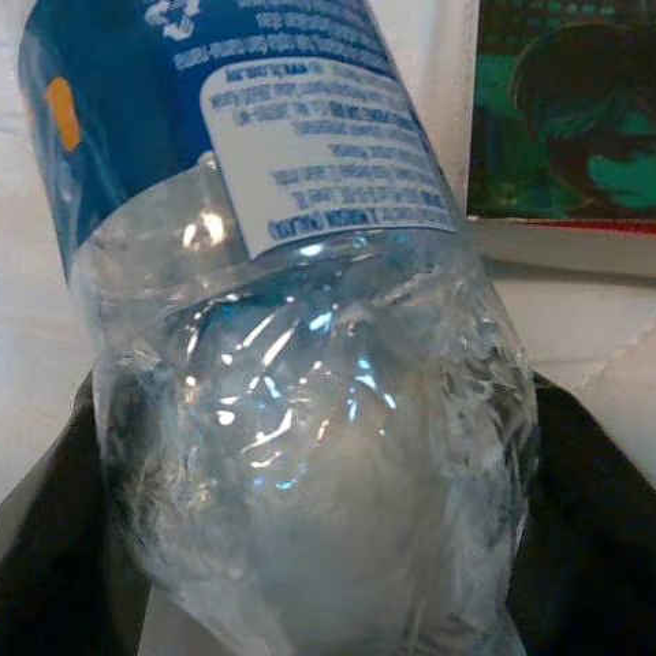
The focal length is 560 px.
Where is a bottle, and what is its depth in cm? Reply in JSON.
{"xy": [315, 386], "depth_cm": 6.3}
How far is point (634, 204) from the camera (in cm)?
9.2
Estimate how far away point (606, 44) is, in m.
0.099
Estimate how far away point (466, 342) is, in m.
0.069
